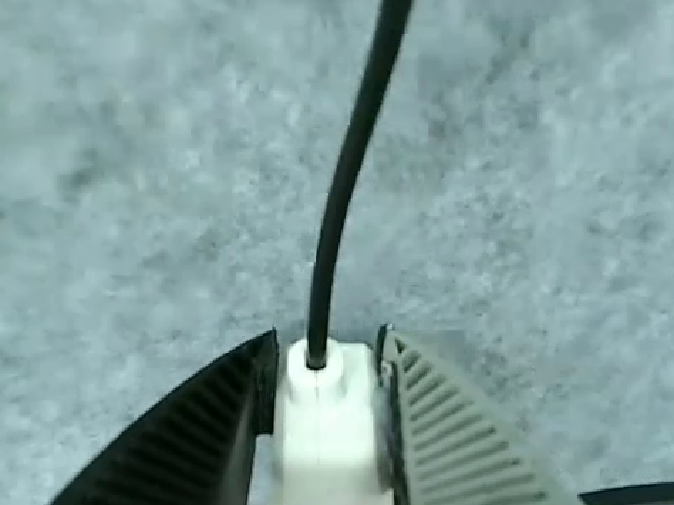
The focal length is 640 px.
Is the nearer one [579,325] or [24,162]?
[24,162]

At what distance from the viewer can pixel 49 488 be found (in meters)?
0.153

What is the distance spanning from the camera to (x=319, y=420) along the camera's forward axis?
0.111 m

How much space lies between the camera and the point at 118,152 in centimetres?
10.5

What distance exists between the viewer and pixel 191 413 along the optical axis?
103mm

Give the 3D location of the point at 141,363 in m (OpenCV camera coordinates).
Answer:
(-0.040, 0.023, 0.132)

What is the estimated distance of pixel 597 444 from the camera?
16.1 centimetres

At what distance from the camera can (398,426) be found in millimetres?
102

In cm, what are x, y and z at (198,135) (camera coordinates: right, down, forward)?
(-2.2, -1.9, 10.4)

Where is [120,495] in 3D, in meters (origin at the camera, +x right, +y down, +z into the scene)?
(-0.029, 0.033, 0.086)

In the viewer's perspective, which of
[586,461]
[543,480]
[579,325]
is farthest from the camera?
[586,461]

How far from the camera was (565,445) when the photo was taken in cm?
16.0

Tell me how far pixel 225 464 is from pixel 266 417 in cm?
2.3

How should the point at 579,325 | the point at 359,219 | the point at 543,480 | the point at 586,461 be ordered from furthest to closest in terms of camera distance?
the point at 586,461, the point at 579,325, the point at 359,219, the point at 543,480

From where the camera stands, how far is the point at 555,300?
133mm

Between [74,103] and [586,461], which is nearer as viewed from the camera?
[74,103]

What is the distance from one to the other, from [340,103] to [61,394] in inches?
3.39

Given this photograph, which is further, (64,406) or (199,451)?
(64,406)

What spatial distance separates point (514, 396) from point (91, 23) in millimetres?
115

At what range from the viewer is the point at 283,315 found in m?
0.128

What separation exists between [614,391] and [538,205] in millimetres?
59

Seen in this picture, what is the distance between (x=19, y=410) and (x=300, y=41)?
99 mm

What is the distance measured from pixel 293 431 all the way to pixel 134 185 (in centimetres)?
5.0
